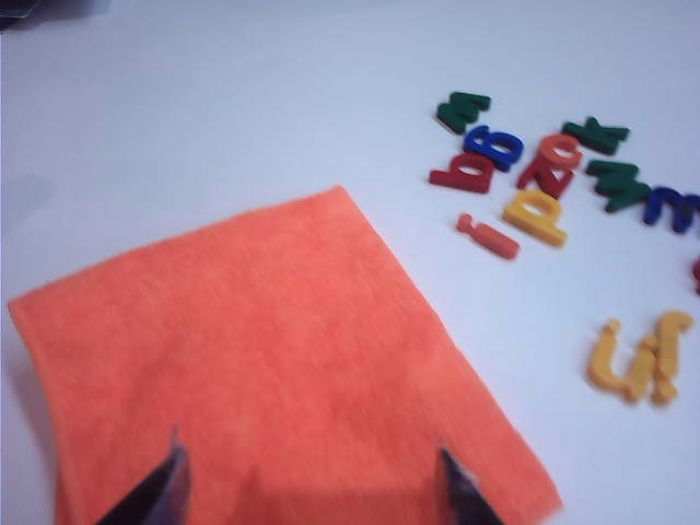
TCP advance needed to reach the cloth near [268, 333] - 0.085 m
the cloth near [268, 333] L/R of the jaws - Left
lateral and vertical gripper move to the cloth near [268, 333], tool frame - 0.027 m to the left, 0.042 m down
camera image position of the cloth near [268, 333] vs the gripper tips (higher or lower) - Higher
